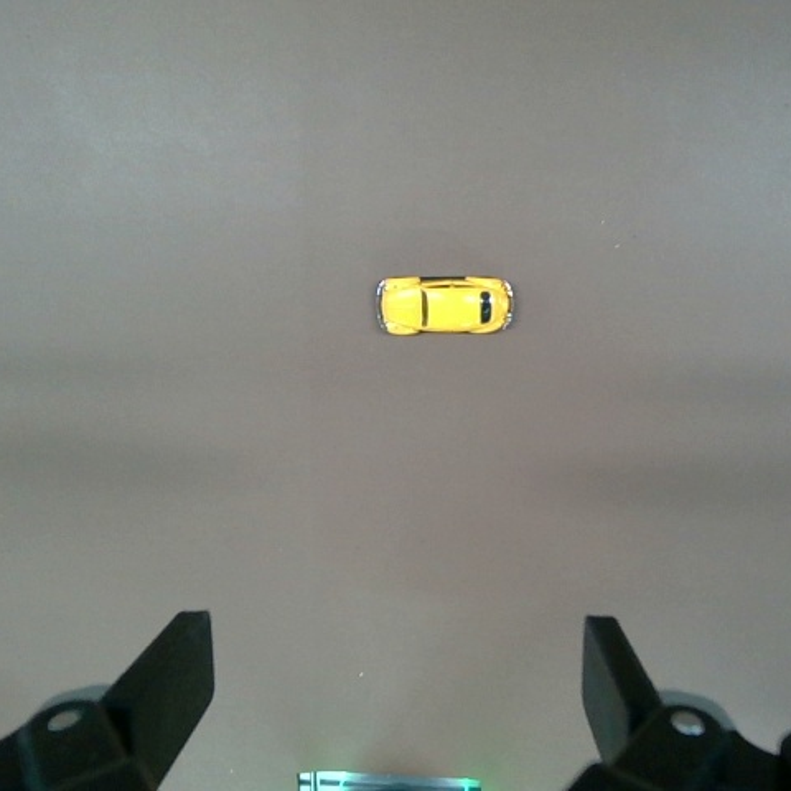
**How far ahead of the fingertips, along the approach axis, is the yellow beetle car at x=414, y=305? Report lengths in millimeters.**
Looks like 367 mm.

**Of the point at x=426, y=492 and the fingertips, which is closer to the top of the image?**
The point at x=426, y=492 is closer to the top edge than the fingertips.

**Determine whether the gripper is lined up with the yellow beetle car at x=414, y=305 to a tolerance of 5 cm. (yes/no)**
No.

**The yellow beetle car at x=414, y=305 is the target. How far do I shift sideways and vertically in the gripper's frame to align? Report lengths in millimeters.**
The gripper should go 11 mm left and 93 mm up.

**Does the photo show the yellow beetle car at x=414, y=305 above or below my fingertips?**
In the photo, the yellow beetle car at x=414, y=305 is above the fingertips.

